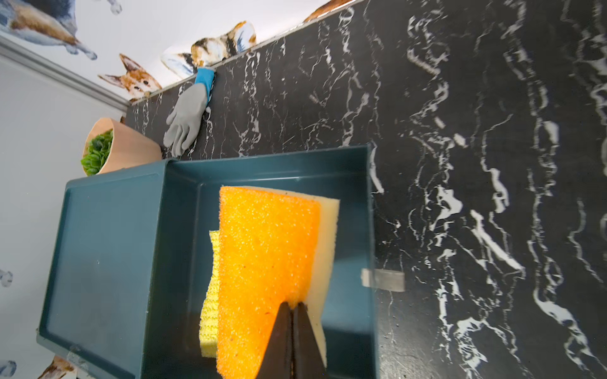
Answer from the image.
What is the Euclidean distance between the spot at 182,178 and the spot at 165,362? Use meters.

0.159 meters

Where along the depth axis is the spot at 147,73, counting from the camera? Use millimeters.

623 millimeters

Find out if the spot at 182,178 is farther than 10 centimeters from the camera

yes

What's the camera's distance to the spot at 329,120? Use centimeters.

37.9 centimeters

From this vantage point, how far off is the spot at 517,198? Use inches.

10.0 inches

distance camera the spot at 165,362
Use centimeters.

19.0 centimeters

